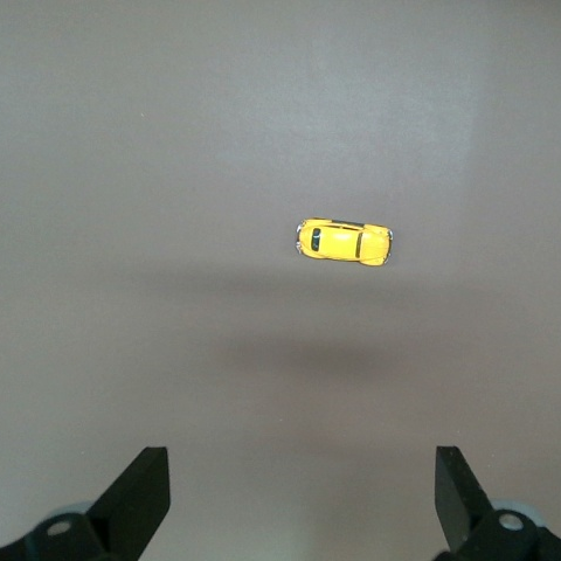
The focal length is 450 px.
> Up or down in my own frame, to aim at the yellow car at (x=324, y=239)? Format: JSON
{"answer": "up"}
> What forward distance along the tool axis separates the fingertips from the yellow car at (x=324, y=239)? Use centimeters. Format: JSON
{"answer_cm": 36.1}
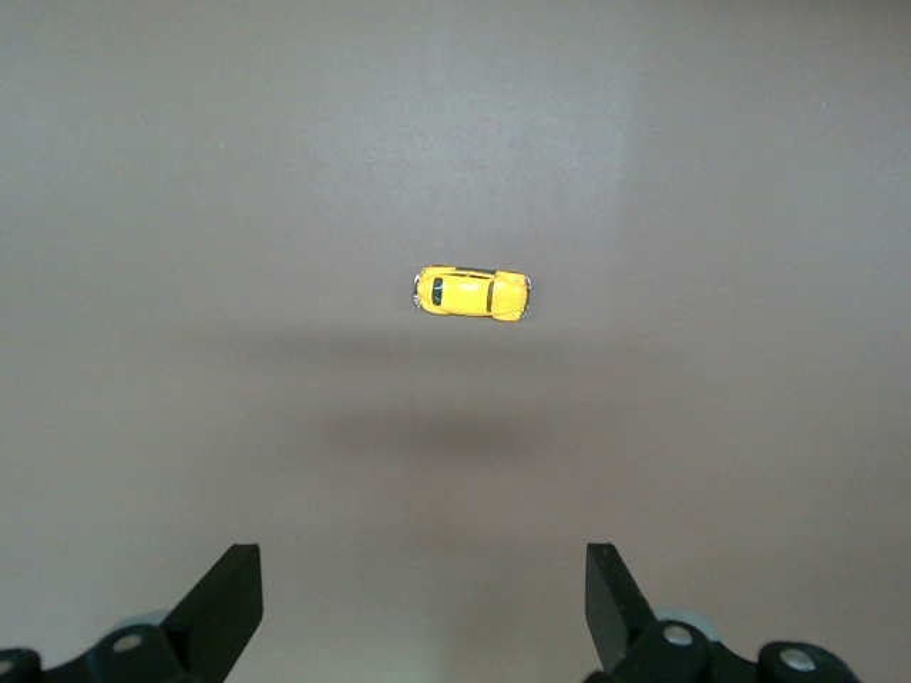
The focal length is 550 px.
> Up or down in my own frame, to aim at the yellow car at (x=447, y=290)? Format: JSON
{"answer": "up"}
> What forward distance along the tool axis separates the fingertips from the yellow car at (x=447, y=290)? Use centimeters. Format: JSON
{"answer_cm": 36.1}
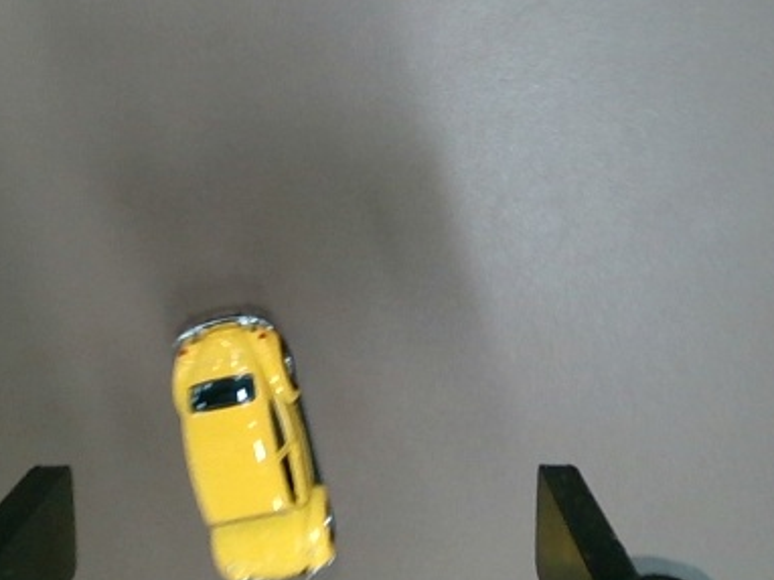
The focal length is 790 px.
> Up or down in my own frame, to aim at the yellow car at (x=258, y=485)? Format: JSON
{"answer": "down"}
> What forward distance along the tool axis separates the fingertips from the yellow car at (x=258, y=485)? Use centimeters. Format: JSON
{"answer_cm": 12.3}
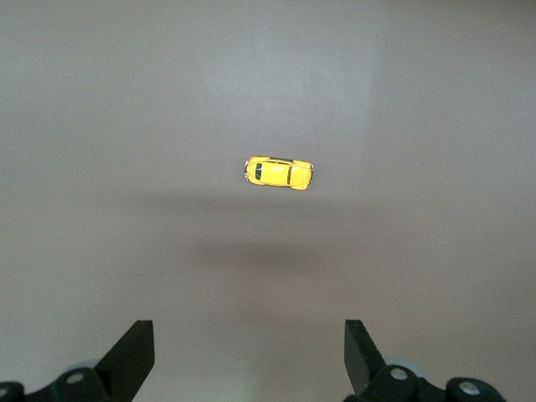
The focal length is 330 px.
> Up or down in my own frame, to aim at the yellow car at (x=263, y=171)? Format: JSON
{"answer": "up"}
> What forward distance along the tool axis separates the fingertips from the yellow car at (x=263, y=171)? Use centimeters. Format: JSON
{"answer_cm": 36.1}
